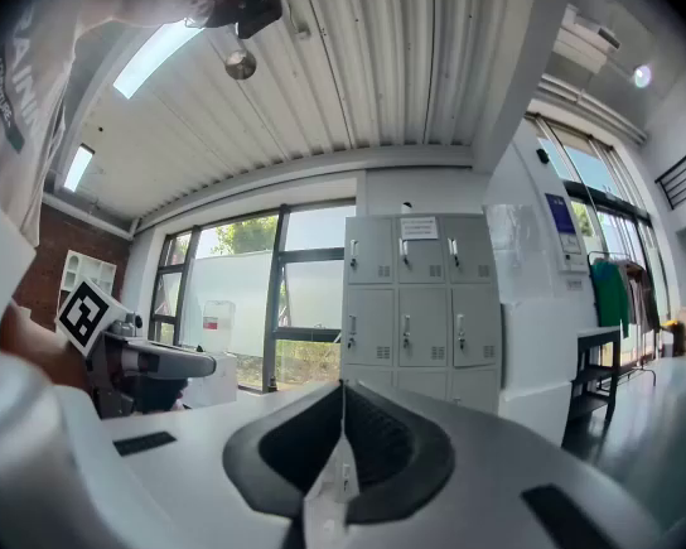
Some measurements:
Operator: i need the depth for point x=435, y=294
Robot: around 96.2 centimeters
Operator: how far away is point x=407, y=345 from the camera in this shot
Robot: around 92.5 centimeters
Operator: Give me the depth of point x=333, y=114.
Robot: around 142.4 centimeters
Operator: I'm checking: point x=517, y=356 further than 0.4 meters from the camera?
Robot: yes
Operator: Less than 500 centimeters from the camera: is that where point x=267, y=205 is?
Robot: yes
